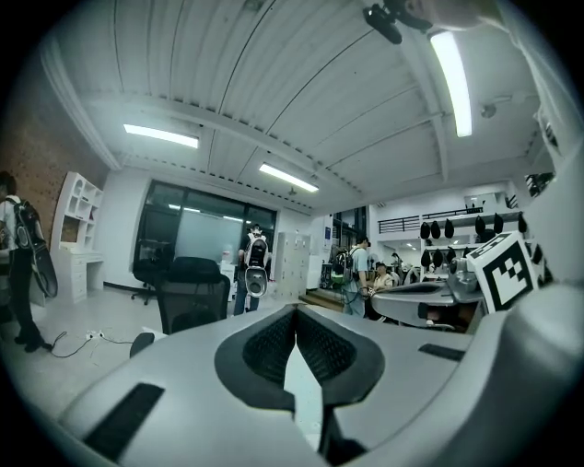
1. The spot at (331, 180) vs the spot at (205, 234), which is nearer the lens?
spot at (331, 180)
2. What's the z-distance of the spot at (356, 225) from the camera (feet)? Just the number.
15.7
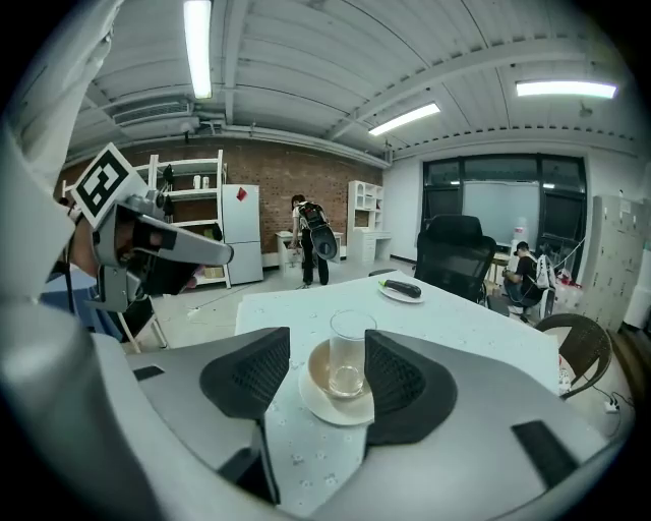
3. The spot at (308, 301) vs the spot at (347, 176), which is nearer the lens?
spot at (308, 301)
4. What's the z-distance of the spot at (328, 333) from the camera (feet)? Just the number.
1.1
